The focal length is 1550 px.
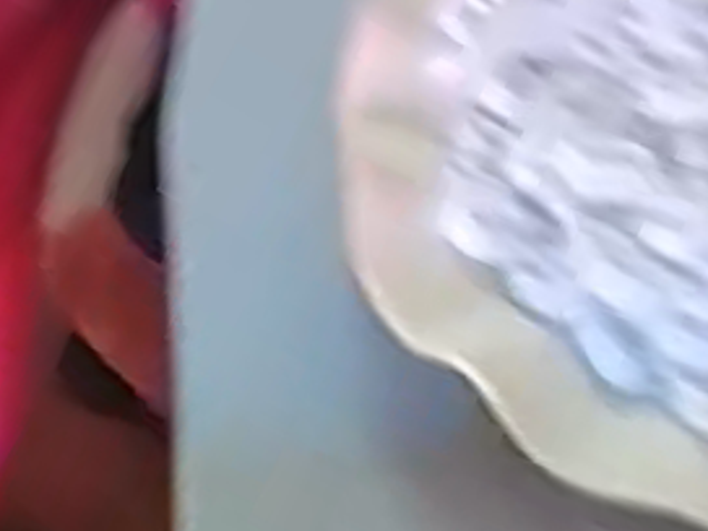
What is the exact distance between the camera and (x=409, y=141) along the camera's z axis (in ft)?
1.09

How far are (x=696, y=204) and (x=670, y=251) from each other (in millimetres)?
13

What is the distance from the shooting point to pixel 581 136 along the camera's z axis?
34.1 centimetres

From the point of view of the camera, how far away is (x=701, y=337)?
31.5cm

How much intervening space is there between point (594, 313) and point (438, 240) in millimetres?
35

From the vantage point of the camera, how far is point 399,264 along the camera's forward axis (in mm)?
314

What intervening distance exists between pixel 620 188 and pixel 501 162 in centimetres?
2.7

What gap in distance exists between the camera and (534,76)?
0.35m

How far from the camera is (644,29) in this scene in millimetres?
362

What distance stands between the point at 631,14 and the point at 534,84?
0.03 meters

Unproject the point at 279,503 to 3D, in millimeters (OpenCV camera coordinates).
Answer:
(-14, 47, 309)

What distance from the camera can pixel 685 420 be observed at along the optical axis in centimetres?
30.8

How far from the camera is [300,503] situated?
0.31m

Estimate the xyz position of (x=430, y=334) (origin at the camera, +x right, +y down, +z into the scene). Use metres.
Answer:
(0.015, 0.013, 0.300)

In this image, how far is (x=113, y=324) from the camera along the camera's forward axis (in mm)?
1054

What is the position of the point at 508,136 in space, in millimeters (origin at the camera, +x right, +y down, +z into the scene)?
(34, -29, 342)

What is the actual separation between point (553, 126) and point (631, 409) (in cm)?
7.0

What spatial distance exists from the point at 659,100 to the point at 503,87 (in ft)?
0.12
